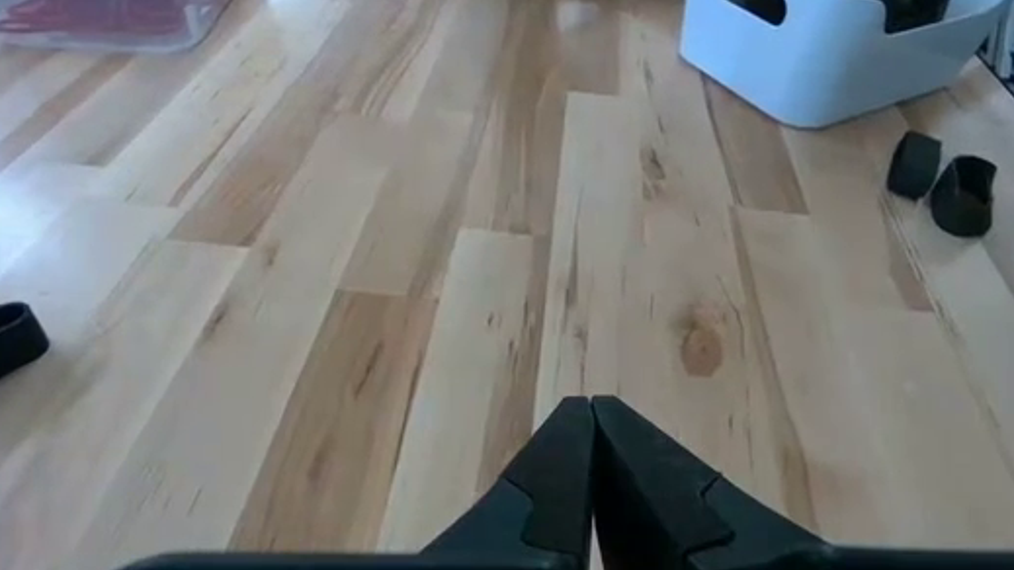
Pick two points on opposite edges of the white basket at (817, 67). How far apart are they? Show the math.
True size ~ 19.7 cm
Edges: (682, 44), (981, 44)
Size in pixels = 981 - 682 = 299 px
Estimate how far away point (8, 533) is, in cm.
18.6
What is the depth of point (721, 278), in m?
0.289
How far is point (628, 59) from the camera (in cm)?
43.5
